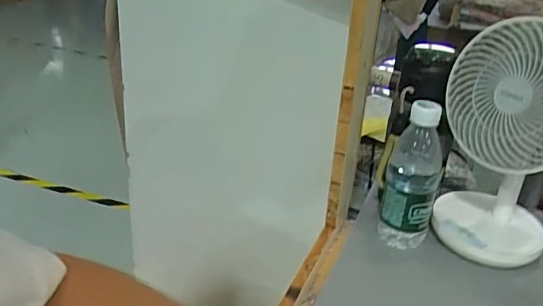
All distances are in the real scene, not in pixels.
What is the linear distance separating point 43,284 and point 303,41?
0.484 metres

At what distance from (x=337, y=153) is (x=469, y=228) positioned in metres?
0.192

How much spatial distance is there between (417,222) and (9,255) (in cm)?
42.0

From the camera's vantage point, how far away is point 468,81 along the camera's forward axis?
0.547 m

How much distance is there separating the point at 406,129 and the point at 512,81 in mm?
123

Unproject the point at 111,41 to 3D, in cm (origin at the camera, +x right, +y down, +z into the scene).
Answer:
(-22.8, -16.0, 73.4)

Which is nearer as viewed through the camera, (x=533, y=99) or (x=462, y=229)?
(x=533, y=99)

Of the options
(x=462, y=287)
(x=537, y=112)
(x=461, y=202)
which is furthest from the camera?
(x=461, y=202)

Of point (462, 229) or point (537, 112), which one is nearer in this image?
point (537, 112)

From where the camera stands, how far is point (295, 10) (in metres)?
0.609

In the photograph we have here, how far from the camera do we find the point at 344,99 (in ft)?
1.819

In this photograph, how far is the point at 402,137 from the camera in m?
0.590

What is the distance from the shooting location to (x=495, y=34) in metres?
0.539

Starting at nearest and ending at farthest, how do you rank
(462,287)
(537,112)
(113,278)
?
(113,278), (537,112), (462,287)

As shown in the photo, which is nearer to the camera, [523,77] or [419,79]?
[523,77]

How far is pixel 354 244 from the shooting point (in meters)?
0.616

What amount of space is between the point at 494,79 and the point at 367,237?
24.2 cm

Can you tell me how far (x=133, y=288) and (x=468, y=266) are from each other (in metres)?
0.394

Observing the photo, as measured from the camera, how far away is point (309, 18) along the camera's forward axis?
2.006 feet

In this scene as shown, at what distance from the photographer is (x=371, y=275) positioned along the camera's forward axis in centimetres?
55.7

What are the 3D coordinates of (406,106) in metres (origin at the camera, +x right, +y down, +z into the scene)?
(0.166, -0.057, 0.604)

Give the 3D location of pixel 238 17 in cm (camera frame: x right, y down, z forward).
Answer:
(-4.8, -19.8, 73.5)

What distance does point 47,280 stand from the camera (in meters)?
0.324
